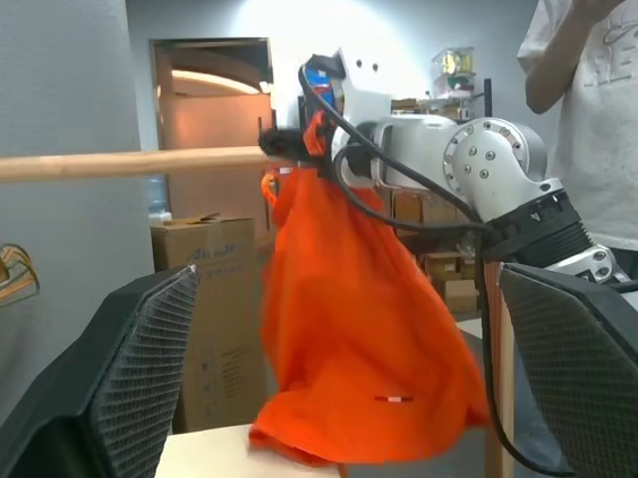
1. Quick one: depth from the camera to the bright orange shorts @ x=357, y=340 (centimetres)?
39.7 centimetres
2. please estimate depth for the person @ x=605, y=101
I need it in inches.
33.5 inches
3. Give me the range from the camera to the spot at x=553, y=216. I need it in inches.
10.4 inches
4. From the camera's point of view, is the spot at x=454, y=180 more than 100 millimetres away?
yep
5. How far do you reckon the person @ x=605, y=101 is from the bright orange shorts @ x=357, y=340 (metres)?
0.771 metres
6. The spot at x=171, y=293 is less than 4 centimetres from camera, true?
nope
